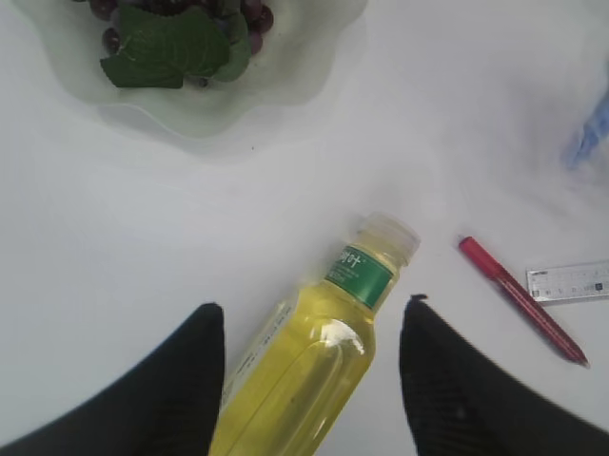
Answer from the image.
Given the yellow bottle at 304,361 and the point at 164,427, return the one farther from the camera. yellow bottle at 304,361
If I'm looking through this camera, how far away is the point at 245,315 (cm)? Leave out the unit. 32.9
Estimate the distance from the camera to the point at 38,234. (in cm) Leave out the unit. 31.5
